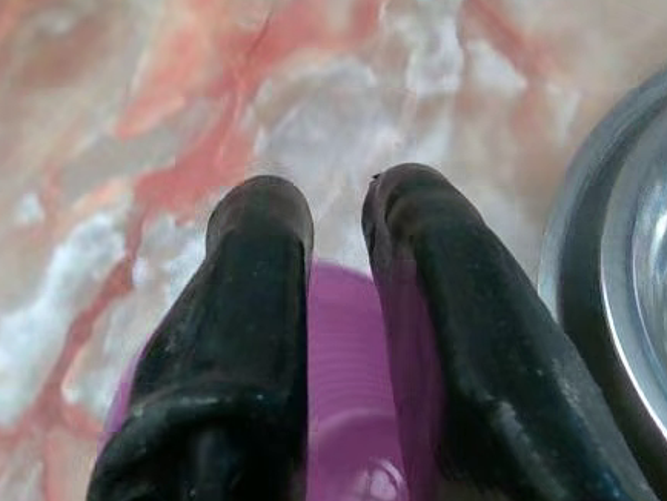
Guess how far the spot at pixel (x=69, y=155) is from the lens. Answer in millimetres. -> 315 mm.
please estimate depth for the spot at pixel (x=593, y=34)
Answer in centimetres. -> 25.0 cm.
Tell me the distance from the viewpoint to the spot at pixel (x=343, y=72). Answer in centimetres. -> 28.3 cm.
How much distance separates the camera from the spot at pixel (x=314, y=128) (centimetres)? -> 26.9 cm.
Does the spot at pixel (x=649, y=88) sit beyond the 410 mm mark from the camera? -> Nope.
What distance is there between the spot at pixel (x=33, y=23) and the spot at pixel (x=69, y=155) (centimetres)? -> 15.4 cm.
